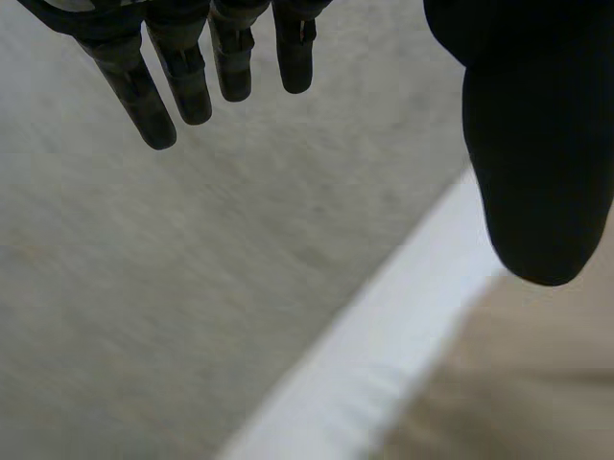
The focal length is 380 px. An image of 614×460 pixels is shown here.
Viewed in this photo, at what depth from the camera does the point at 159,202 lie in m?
0.560

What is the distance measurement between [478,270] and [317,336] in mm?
278

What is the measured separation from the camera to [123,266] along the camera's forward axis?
53.4cm

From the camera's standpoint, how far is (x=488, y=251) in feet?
1.435

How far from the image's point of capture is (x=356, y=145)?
2.175 ft

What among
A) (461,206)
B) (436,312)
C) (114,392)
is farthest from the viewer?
(461,206)

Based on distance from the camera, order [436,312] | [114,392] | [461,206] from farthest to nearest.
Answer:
[461,206] → [114,392] → [436,312]

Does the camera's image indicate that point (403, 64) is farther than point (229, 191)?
Yes

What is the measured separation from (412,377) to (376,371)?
68 millimetres

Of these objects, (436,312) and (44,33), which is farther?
(44,33)

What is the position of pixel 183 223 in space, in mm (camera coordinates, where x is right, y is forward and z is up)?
(-187, 565, 14)

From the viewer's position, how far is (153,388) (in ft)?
1.716

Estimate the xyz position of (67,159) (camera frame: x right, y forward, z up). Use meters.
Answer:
(-0.344, 0.534, 0.106)

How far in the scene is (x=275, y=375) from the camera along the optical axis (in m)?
0.571

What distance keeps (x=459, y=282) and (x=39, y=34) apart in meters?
0.677

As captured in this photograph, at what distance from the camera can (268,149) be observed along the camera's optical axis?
0.618 m

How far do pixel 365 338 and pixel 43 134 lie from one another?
0.537m

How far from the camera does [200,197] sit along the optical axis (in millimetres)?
578

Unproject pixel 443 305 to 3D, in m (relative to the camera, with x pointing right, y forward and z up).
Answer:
(0.152, 0.422, -0.081)

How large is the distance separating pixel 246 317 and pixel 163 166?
0.262 m

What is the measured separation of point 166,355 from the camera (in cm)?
53.4

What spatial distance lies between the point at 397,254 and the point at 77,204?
1.655ft
